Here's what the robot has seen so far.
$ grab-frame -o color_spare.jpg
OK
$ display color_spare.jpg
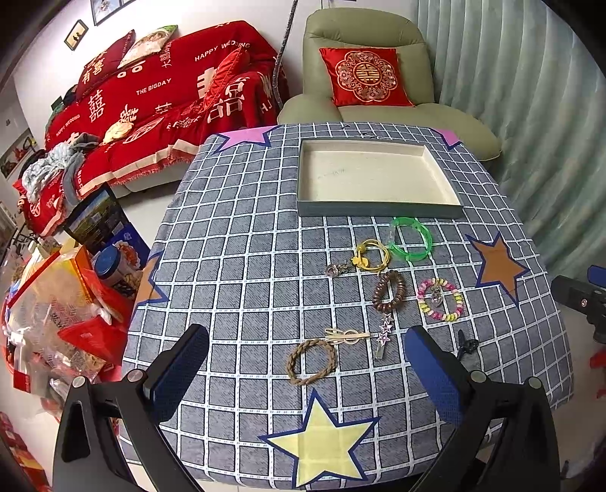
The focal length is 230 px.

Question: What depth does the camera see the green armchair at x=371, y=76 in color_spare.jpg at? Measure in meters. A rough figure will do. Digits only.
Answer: 0.84

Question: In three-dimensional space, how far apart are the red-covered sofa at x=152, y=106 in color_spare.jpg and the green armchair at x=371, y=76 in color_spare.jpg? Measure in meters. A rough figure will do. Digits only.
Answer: 1.43

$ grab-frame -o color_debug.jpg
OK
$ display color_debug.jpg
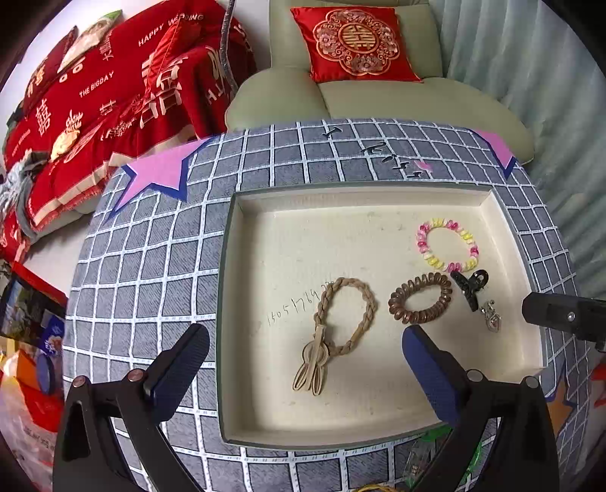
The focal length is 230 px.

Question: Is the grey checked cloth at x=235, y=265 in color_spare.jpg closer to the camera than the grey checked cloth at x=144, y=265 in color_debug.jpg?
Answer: no

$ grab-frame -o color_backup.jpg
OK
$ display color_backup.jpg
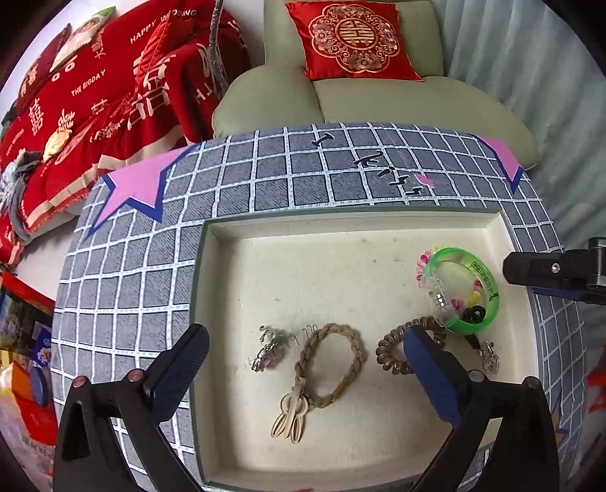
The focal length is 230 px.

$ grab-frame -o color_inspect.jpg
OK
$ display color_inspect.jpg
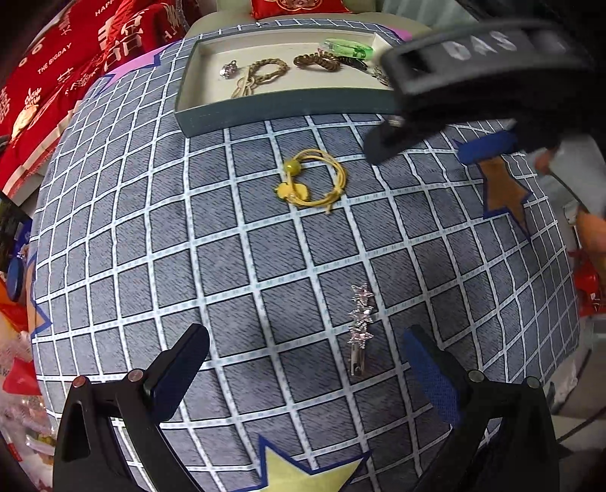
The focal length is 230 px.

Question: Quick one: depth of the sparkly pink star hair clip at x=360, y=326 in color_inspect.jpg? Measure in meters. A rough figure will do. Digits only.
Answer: 0.14

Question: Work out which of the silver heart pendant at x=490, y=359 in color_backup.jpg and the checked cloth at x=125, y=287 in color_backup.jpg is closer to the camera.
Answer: silver heart pendant

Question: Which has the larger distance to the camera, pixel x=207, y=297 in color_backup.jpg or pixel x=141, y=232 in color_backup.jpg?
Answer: pixel x=141, y=232 in color_backup.jpg

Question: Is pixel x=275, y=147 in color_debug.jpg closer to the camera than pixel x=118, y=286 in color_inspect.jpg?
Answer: no

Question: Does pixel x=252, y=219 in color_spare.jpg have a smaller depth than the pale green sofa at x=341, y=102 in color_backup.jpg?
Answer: yes

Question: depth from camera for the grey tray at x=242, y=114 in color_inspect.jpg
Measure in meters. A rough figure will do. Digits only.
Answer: 0.17

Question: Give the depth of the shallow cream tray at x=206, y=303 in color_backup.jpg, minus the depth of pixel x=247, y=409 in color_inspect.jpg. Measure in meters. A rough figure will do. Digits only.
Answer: 0.04

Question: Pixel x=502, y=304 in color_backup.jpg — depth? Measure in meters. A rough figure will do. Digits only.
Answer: 0.17

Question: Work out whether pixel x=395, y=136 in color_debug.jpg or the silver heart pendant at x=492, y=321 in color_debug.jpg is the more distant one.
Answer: pixel x=395, y=136 in color_debug.jpg

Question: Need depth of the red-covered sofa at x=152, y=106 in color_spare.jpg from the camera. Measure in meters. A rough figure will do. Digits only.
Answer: 1.11

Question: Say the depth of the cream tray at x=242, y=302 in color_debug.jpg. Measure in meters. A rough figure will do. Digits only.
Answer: 0.19

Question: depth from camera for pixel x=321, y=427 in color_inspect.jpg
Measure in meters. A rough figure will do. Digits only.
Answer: 0.13

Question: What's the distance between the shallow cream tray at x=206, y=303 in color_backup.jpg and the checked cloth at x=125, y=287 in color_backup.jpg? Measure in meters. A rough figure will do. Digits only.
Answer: 0.11

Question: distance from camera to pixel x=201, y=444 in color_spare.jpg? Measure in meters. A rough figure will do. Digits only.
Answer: 0.19

